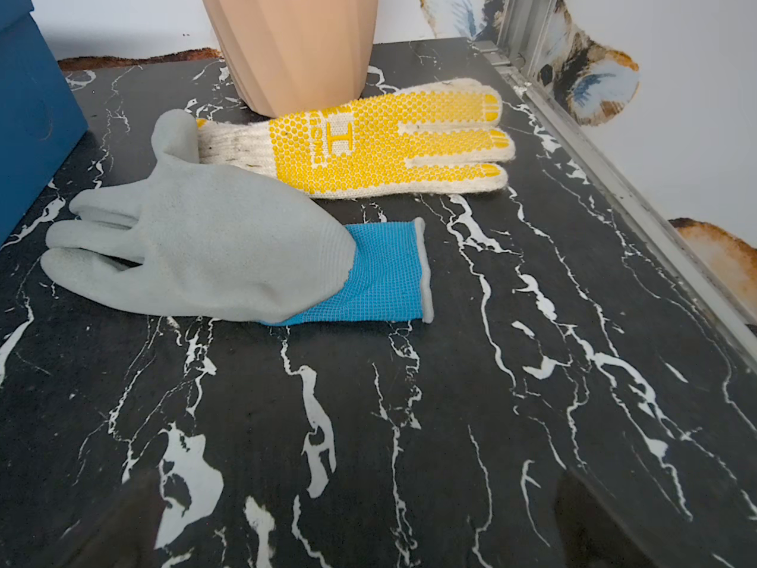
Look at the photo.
> If x were measured leftward from the right edge, which of the grey rubber glove and the image centre would have the higher x, the centre or the object?
The object
> Is the gripper's left side, from the camera's view, the side facing the grey rubber glove?
Yes
